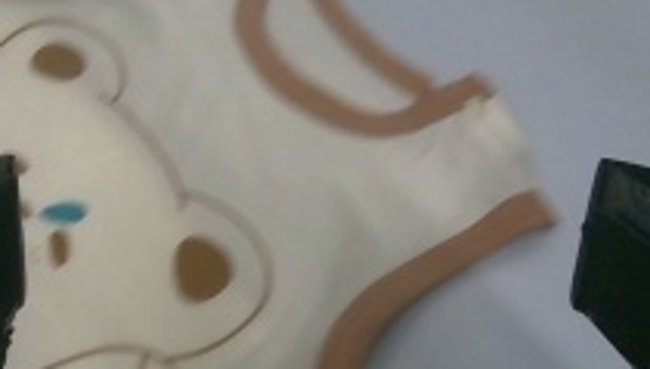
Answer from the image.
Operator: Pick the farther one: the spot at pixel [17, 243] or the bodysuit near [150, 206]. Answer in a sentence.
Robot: Comparing the spot at pixel [17, 243] with the bodysuit near [150, 206], the object at greater depth is the bodysuit near [150, 206].
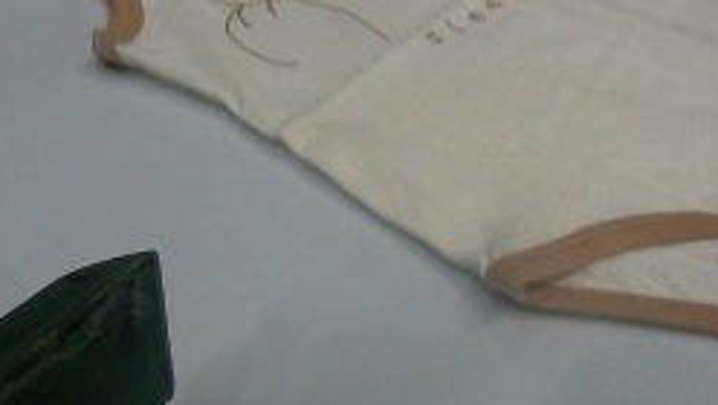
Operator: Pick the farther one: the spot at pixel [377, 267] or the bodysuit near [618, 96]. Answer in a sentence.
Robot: Comparing the spot at pixel [377, 267] with the bodysuit near [618, 96], the object at greater depth is the bodysuit near [618, 96].
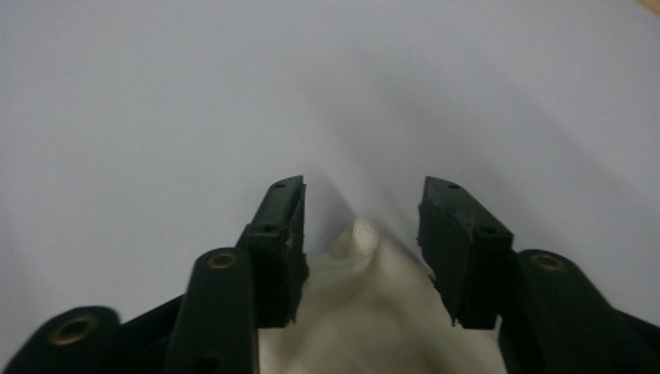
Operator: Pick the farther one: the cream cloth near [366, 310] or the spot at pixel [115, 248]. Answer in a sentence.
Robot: Comparing the cream cloth near [366, 310] with the spot at pixel [115, 248], the object at greater depth is the spot at pixel [115, 248].
